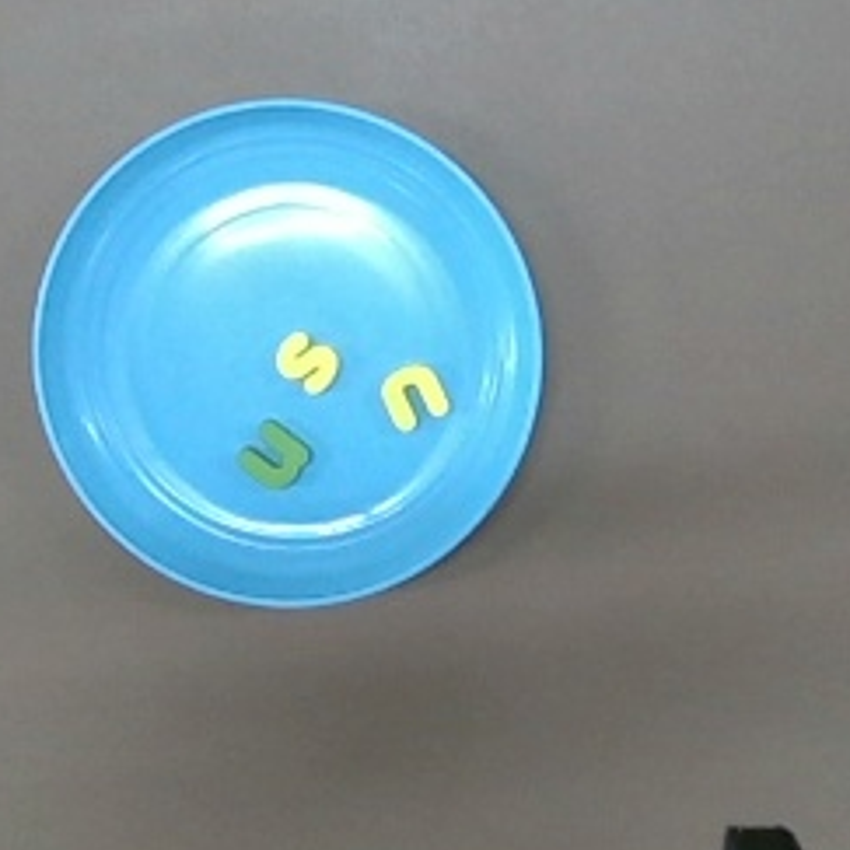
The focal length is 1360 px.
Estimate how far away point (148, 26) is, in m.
0.541
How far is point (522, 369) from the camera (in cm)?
52.6
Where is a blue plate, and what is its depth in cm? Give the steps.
Location: (288, 320)
Endpoints: (33, 355), (540, 355)
Size in the image = 540 − 33 = 507 px
True size ≈ 19.8 cm
Distance = focal length × true size ÷ size in the image = 1360 × 19.8 ÷ 507 = 53.1 cm
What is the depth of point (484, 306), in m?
0.534
